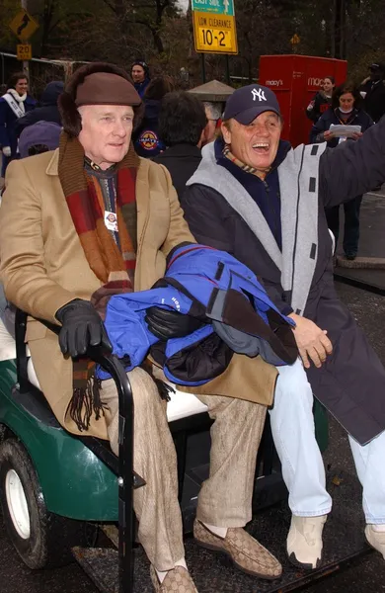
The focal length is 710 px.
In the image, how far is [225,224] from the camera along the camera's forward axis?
2.66m

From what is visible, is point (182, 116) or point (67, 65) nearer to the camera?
point (182, 116)

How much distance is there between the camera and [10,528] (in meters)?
2.67

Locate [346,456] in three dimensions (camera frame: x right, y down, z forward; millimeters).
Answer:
(738, 767, 3398)

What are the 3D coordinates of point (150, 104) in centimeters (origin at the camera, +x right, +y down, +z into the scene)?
(-37, -168, 620)

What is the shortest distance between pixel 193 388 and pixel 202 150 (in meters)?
1.07

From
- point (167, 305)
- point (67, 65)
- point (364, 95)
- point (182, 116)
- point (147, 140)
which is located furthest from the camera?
point (67, 65)

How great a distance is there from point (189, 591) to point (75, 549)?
1.60 feet

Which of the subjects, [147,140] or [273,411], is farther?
[147,140]

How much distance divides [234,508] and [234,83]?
1047 inches

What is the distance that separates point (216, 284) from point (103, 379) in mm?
452

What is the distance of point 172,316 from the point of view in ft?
6.95

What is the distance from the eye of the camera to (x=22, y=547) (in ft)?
8.50

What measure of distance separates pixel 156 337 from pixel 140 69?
6.50 m

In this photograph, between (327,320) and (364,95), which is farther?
(364,95)

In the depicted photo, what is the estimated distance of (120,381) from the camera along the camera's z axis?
190cm

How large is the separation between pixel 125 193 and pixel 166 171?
1.03 ft

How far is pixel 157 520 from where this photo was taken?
211cm

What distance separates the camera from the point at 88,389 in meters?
2.18

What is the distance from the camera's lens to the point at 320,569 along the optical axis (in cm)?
229

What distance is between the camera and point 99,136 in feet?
8.04

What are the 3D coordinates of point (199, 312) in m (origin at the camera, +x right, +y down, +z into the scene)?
(0.02, 0.05, 2.11)

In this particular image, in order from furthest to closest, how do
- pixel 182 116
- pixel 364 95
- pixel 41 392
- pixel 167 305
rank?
pixel 364 95, pixel 182 116, pixel 41 392, pixel 167 305
